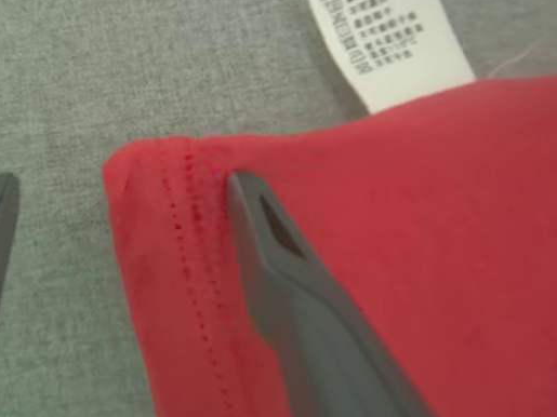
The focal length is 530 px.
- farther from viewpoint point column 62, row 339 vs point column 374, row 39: point column 374, row 39
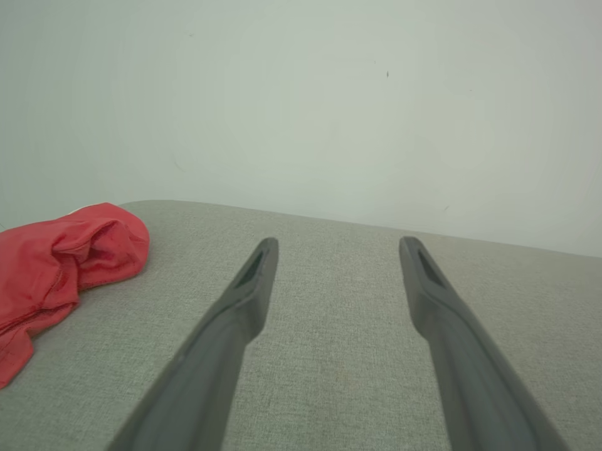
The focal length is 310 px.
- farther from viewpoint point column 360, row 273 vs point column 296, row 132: point column 296, row 132
